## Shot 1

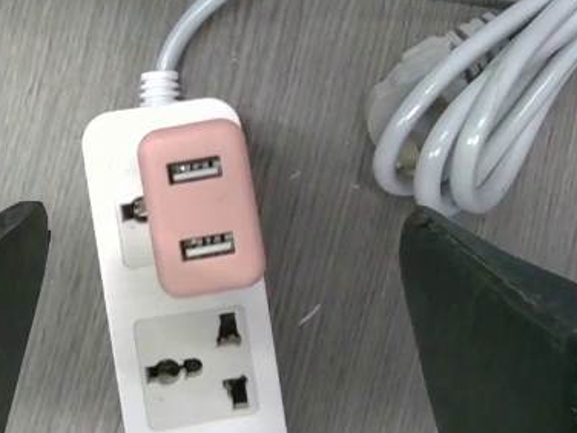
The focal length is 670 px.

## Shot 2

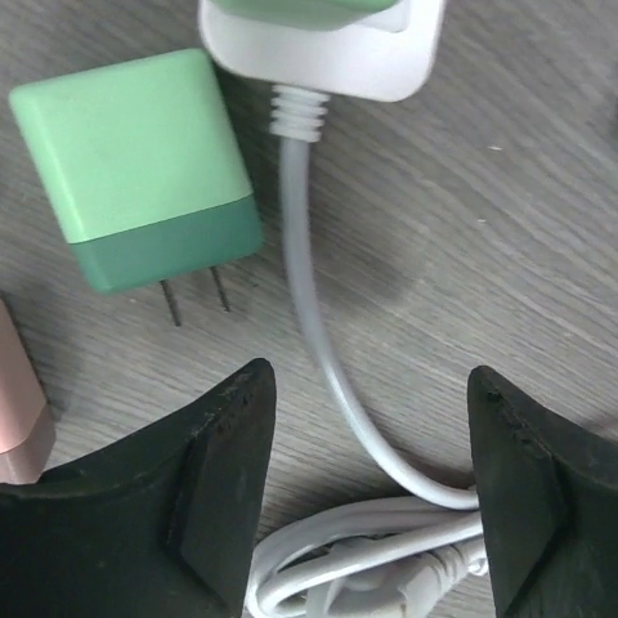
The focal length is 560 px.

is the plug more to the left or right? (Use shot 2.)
left
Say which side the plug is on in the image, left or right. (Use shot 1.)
left
